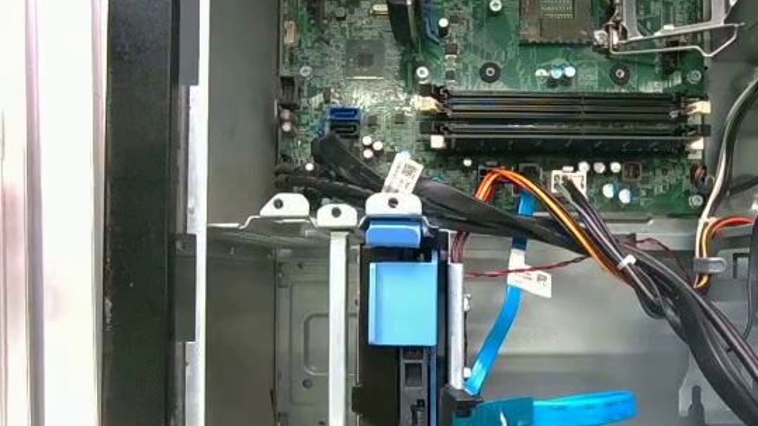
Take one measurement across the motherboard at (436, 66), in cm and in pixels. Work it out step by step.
Physical size ≈ 24.5 cm
Edge pixels: (280, 66), (703, 66)
Size in pixels = 703 − 280 = 423 px
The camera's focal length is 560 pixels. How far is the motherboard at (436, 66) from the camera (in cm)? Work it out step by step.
Distance = focal length × physical size / size in pixels = 560 × 24.5 / 423 = 32.4 cm
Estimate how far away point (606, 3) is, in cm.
32.4
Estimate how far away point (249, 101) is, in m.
0.26
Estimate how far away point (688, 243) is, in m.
0.33
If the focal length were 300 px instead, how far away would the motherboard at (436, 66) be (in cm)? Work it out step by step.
Distance = focal length × physical size / size in pixels = 300 × 24.5 / 423 = 17.4 cm
